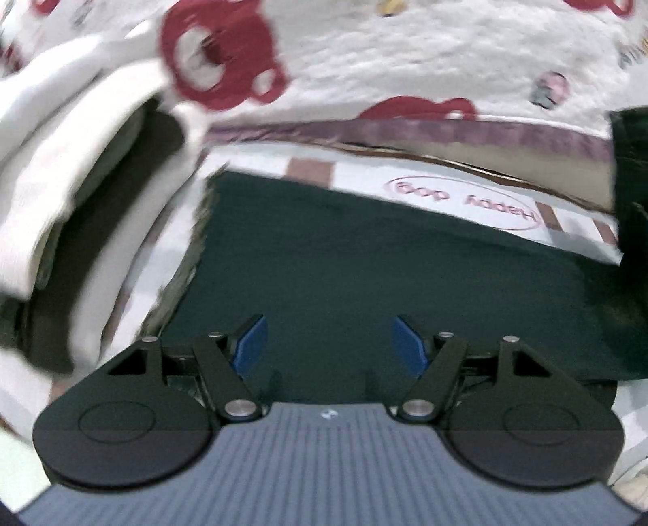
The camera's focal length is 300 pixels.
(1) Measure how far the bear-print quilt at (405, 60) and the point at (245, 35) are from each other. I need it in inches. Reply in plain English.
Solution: 9.6 inches or so.
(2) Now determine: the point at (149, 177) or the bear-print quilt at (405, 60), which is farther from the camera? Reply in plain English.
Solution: Farther: the bear-print quilt at (405, 60)
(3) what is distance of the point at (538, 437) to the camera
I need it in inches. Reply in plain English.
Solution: Looks like 1.7 inches.
